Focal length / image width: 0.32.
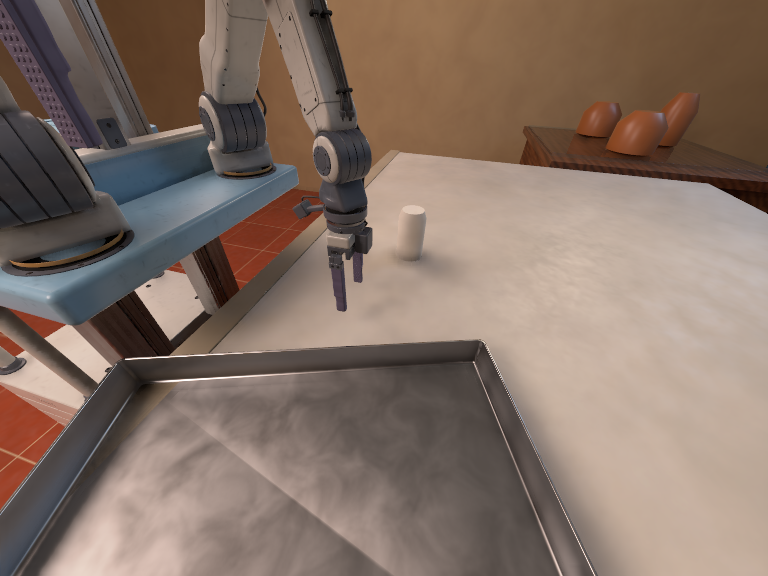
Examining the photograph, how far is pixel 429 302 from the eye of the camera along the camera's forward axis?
61.0cm

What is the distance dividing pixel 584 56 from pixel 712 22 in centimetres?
74.5

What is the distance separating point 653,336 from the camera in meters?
0.55

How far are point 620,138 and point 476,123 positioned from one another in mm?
1332

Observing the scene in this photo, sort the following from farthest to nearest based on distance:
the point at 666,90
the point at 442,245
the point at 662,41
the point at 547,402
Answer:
the point at 666,90, the point at 662,41, the point at 442,245, the point at 547,402

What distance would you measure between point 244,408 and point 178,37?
414.2 centimetres

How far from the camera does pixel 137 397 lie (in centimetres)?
41.6

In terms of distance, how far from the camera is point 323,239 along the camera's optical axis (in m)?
0.81

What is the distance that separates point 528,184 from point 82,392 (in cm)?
167.2

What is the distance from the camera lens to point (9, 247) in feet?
1.07

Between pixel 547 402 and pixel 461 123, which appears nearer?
pixel 547 402

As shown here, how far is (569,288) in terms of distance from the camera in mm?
666

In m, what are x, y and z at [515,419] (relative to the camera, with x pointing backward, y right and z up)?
(-0.362, 0.173, -0.173)

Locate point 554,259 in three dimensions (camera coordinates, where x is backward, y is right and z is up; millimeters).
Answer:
(-767, 476, 80)

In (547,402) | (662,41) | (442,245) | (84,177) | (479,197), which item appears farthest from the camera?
(662,41)

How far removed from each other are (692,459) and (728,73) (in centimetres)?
323.5

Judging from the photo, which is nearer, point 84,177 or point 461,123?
point 84,177

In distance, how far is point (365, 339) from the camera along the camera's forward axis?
0.52 m

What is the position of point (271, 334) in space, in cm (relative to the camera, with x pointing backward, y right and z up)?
(-52.5, -21.5, -8.9)

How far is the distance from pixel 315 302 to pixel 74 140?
44.9cm

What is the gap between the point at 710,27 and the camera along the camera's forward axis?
1.92m

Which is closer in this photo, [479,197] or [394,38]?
[479,197]

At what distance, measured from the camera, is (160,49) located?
294.8 cm
